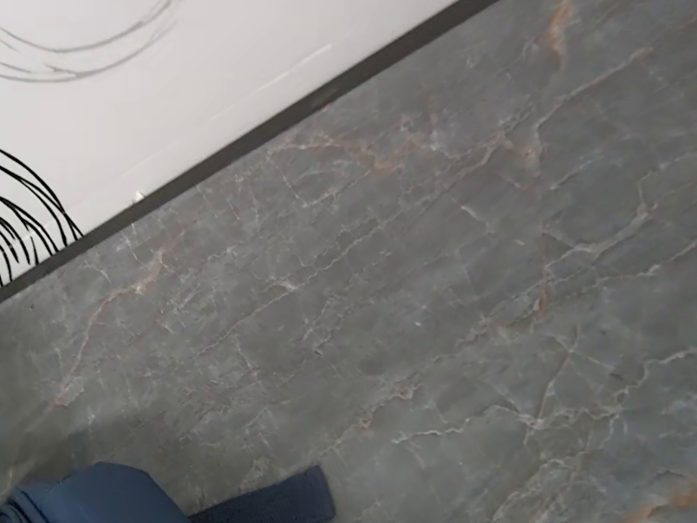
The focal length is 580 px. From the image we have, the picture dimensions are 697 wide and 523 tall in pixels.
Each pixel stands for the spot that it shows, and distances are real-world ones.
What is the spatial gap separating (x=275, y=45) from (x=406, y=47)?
8.6 centimetres

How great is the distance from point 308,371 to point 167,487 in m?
0.102

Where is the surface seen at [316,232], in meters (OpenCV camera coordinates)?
(-0.022, -0.016, 0.368)

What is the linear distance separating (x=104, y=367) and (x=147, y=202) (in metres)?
0.142

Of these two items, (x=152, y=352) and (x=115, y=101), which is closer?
(x=152, y=352)

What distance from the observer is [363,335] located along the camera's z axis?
32.6cm

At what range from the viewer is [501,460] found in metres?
0.276

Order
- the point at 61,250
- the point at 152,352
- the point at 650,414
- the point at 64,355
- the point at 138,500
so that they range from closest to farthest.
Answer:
the point at 138,500
the point at 650,414
the point at 152,352
the point at 64,355
the point at 61,250

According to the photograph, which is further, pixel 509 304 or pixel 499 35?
pixel 499 35

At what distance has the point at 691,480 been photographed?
0.257m

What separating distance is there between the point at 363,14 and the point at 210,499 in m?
0.314

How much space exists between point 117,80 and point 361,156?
7.04 inches

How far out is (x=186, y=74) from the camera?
0.417 metres

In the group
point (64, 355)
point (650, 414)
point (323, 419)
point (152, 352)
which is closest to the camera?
point (650, 414)

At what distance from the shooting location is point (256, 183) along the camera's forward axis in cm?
40.6

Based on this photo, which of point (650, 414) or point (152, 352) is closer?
point (650, 414)

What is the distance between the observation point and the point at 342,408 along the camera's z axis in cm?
30.8

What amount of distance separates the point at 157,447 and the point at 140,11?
264mm

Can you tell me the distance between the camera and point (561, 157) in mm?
344

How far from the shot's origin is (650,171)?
0.327m

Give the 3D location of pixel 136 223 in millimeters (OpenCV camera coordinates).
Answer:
(-162, -29, 428)

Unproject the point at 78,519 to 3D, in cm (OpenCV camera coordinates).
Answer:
(-12.5, 11.5, 24.3)

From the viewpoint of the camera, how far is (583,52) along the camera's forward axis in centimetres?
37.2
